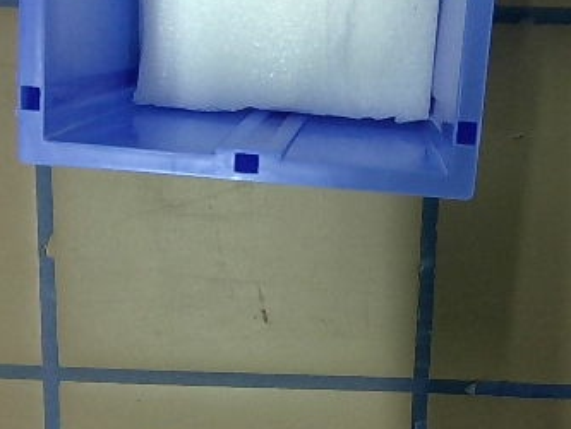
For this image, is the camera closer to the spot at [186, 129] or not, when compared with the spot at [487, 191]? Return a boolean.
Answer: True
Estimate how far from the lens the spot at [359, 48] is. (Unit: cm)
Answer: 43.9 centimetres.
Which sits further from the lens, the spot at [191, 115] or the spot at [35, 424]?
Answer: The spot at [35, 424].
